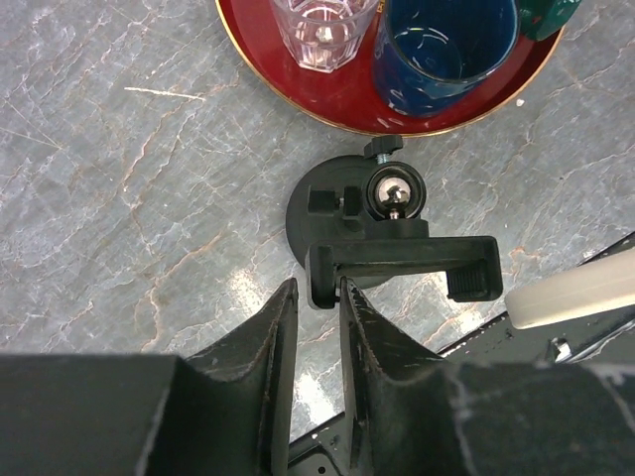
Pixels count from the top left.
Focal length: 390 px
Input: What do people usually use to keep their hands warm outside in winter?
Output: Gloves or mittens
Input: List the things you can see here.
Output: A black gripper, a black holder on a round base, a red tray, a clear glass, a dark blue cup, part of a green item, a pale rounded object and a marble-patterned surface.
Input: remaining TCP advance to the dark blue cup located at (x=446, y=51) in centimetres? Number only.
Output: 24.7
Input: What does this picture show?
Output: It shows a black gripper at a black stand-like holder on a grey marbled surface, with a red tray of drinkware nearby.
Input: Lateral offset direction of the dark blue cup located at (x=446, y=51) relative to the TCP: left or right?
Output: right
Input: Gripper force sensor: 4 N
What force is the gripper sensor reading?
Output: 4 N
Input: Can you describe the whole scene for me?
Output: A black gripper reaches over a grey, marble-patterned surface toward a black holder with a round base and a ball joint. Beyond it is a red tray with a gold rim, holding a clear glass, a dark blue cup and part of a green item. A pale, rounded object and some black equipment are at the lower right.
